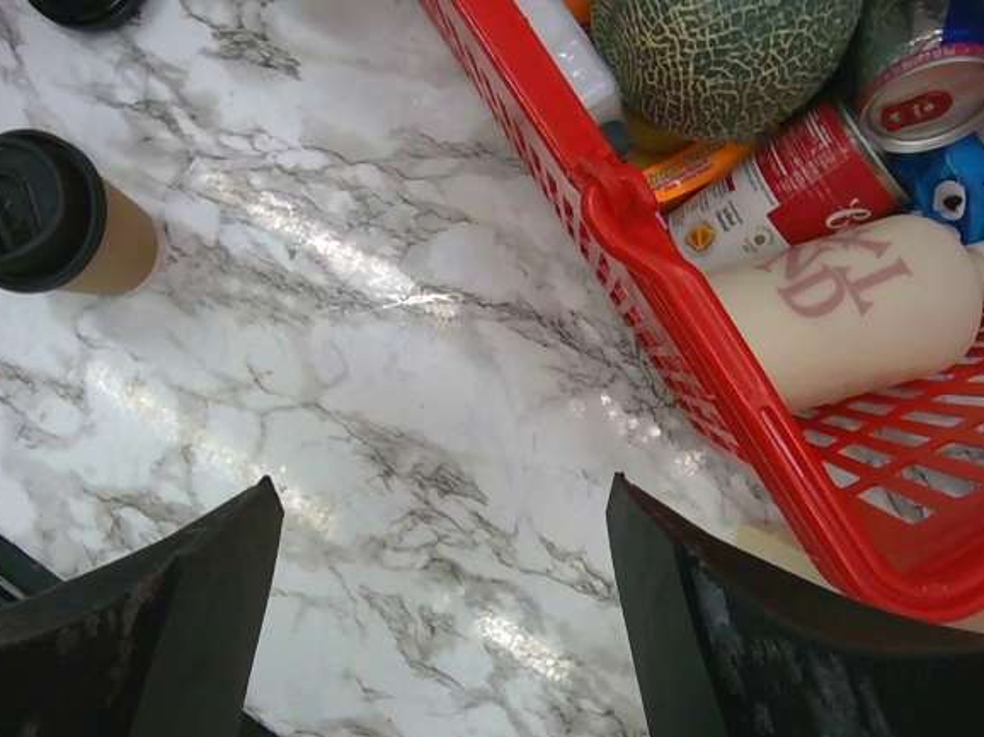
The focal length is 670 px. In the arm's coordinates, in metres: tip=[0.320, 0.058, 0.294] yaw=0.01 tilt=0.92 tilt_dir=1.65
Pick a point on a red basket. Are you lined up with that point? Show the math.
Red basket: at (886, 480)
Going straight down, the gripper lands at: (502, 460)
Offset right in the image ~ 0.150 m
Offset up in the image ~ -0.004 m
Image right, in the arm's axes = (cos(yaw), sin(yaw)) = (cos(0.01), sin(0.01)) = (1.000, 0.010)
Image up, in the arm's axes = (-sin(yaw), cos(yaw)) = (-0.010, 1.000)
Move = offset right * image right + offset up * image up = 0.150 * (1.000, 0.010) + (-0.004) * (-0.010, 1.000) = (0.150, -0.003) m
Goal = tip + move = (0.320, 0.058) + (0.150, -0.003) = (0.470, 0.055) m
Distance to move = sqrt(0.150**2 + (-0.003)**2) = 0.150 m
Lined up (within 0.02 m)? 0.150 >= 0.02, so no
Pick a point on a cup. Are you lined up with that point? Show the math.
Cup: at (34, 222)
Going straight down, the gripper lands at: (502, 460)
Offset right in the image ~ -0.240 m
Offset up in the image ~ 0.131 m
Image right, in the arm's axes = (cos(yaw), sin(yaw)) = (cos(0.01), sin(0.01)) = (1.000, 0.010)
Image up, in the arm's axes = (-sin(yaw), cos(yaw)) = (-0.010, 1.000)
Move = offset right * image right + offset up * image up = -0.240 * (1.000, 0.010) + 0.131 * (-0.010, 1.000) = (-0.241, 0.129) m
Goal = tip + move = (0.320, 0.058) + (-0.241, 0.129) = (0.079, 0.187) m
Distance to move = sqrt((-0.241)**2 + 0.129**2) = 0.273 m
Lined up (within 0.02 m)? 0.273 >= 0.02, so no
